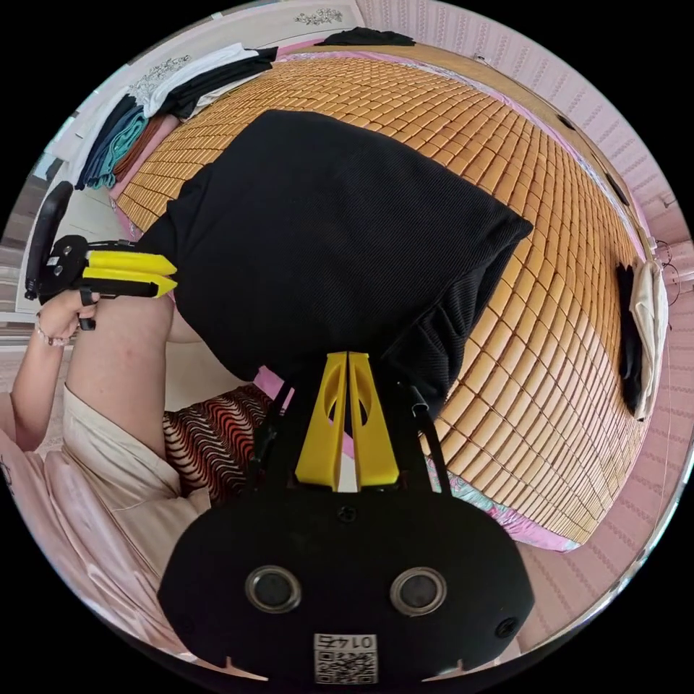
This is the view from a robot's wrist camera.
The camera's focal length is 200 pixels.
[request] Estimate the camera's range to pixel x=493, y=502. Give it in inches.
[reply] 6.8 inches
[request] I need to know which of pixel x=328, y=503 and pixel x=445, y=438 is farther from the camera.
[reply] Pixel x=445, y=438
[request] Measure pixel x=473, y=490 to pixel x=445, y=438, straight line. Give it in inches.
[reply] 3.5 inches
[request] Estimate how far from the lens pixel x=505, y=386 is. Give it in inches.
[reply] 6.6 inches
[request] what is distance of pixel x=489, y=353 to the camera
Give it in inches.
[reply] 6.6 inches
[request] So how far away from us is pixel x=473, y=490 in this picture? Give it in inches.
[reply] 6.9 inches
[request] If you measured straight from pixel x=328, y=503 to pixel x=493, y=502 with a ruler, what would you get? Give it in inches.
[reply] 10.5 inches
